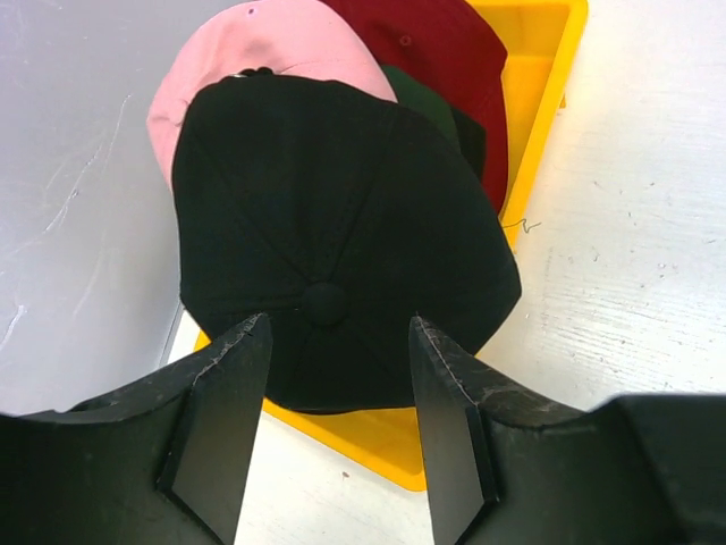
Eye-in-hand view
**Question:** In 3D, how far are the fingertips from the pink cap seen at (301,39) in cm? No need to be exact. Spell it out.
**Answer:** Seventeen centimetres

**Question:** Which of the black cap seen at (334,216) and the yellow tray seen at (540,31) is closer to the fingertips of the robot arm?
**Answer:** The black cap

